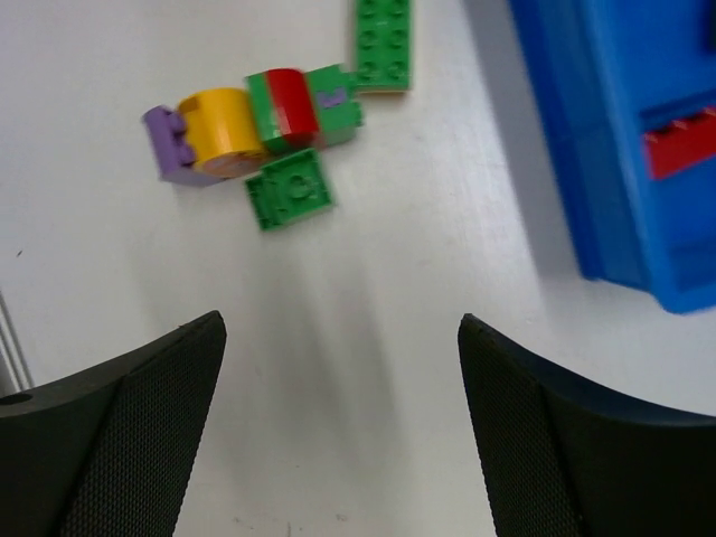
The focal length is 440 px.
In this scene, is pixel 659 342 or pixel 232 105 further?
pixel 659 342

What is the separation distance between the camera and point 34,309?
11.56 inches

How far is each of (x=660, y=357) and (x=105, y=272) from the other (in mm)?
360

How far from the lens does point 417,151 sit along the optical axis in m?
0.267

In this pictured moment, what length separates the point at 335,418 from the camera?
0.288 m

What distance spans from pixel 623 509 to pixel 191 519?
31.7cm

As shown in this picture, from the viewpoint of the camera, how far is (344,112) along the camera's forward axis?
0.736ft

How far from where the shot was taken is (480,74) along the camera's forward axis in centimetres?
26.0

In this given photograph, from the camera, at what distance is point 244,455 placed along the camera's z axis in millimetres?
295

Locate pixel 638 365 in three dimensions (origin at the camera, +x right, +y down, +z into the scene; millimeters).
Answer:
(176, 57, 272)

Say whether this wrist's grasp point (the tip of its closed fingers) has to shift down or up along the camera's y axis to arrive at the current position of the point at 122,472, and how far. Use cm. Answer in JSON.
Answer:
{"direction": "down", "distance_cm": 2.3}

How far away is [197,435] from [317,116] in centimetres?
16.2

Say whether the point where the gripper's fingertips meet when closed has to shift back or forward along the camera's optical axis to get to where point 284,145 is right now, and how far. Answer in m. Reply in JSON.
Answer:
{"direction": "forward", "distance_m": 0.076}

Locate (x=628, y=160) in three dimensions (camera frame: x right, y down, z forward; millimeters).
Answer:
(112, -48, 181)

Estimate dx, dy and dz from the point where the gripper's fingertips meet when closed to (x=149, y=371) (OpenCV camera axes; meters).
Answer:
(-0.041, 0.005, -0.051)

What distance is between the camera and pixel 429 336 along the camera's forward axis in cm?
27.9

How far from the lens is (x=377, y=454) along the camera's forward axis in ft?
0.948

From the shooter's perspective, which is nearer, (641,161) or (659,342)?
(641,161)

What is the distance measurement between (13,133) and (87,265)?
0.318 ft

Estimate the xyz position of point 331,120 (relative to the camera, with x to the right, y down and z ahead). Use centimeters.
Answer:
(-1.4, -7.9, 22.4)

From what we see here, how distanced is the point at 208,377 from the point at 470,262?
0.601ft

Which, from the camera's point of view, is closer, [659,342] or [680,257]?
[680,257]

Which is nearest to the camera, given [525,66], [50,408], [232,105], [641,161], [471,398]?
[50,408]

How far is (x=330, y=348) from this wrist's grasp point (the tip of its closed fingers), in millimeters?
138

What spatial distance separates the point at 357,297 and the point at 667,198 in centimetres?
19.4

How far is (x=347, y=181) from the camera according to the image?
27.1cm

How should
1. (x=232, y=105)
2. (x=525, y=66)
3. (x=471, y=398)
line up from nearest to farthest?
(x=471, y=398)
(x=232, y=105)
(x=525, y=66)
